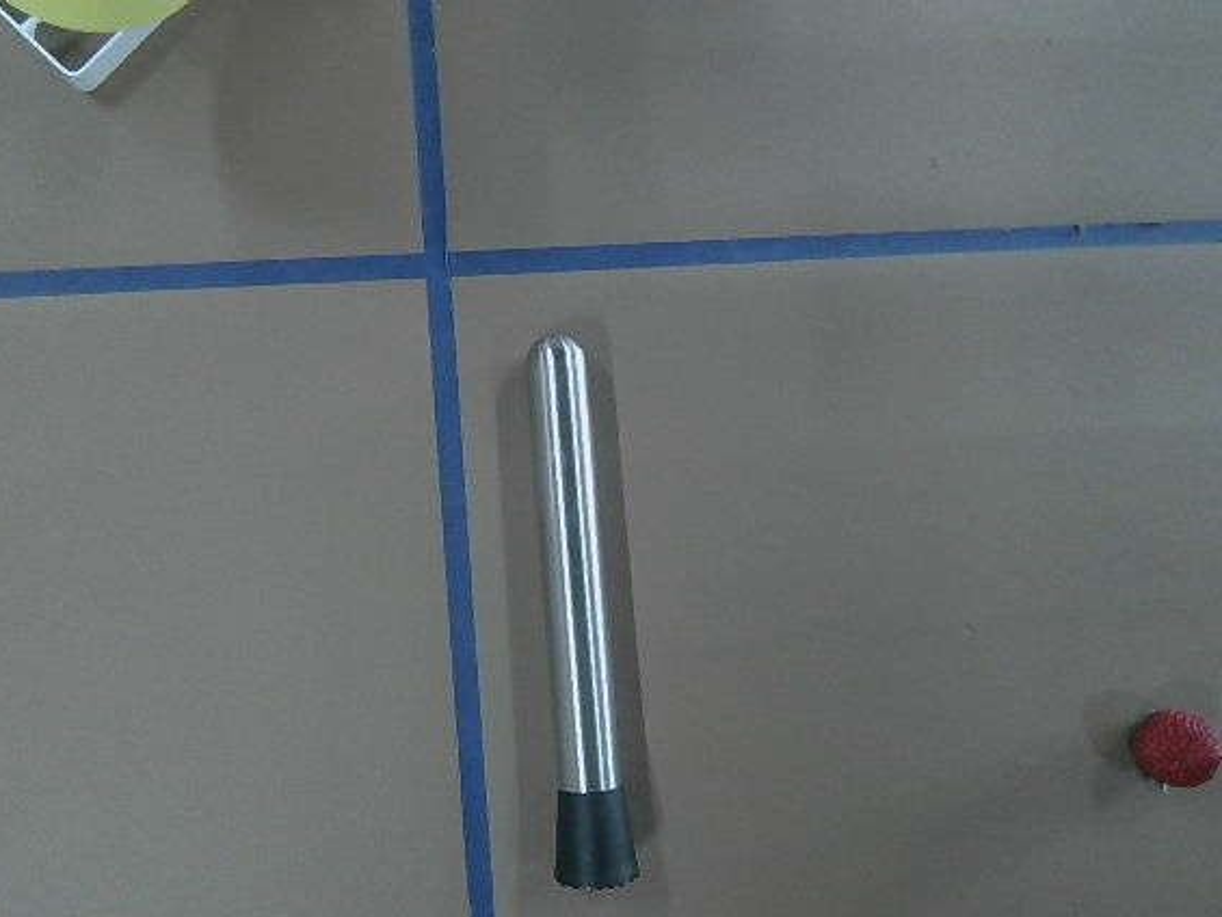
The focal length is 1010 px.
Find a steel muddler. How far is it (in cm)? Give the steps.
Location: (578, 615)
Endpoints: (569, 335), (596, 890)
Span in pixels = √((596 - 569)² + (890 - 335)²) = 556 px
True span ≈ 20.9 cm
Depth = focal length × true span / span in pixels = 1010 × 20.9 / 556 = 38.0 cm
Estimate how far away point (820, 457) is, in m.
0.407
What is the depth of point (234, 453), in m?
0.387
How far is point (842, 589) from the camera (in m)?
0.407
